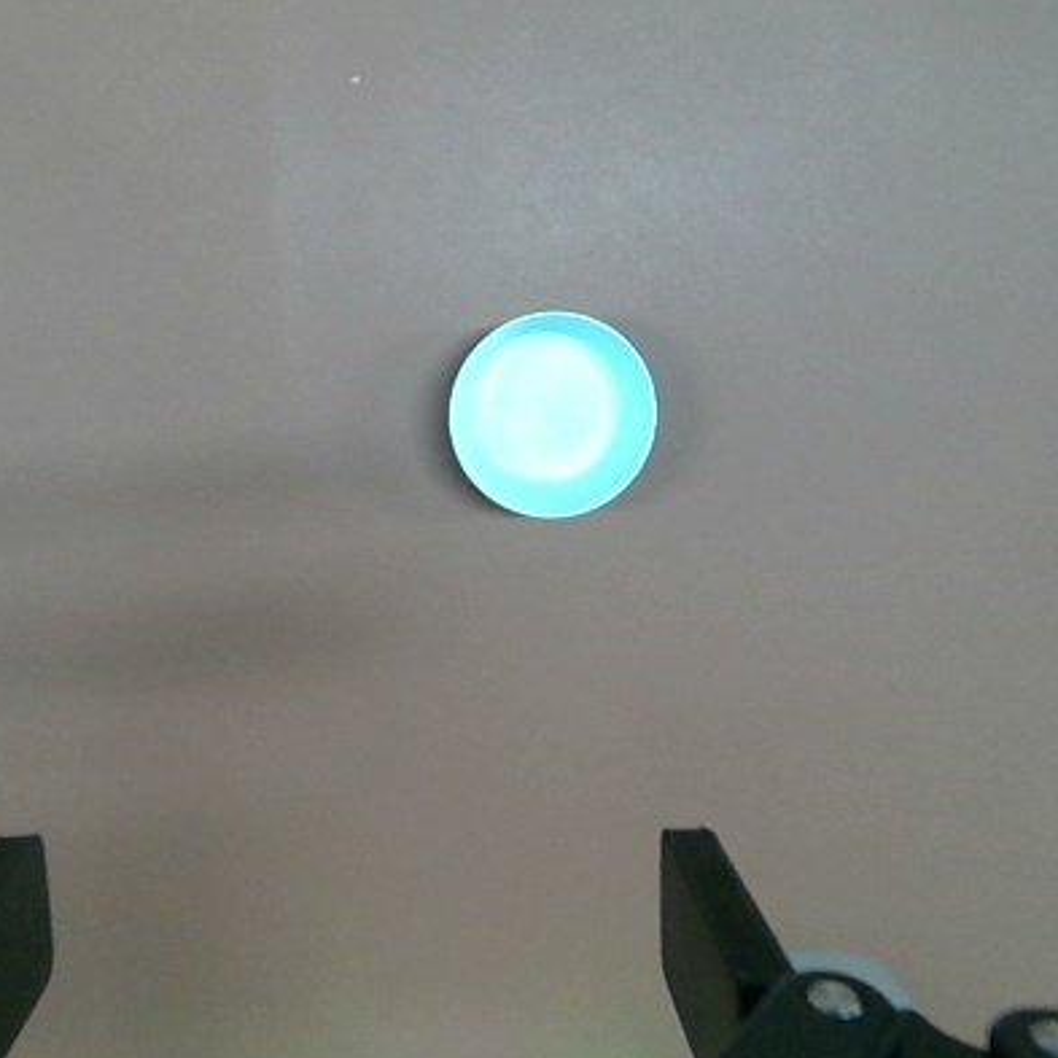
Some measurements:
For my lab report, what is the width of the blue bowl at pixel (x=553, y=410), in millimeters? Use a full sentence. Edge to edge, the blue bowl at pixel (x=553, y=410) spans 120 mm.
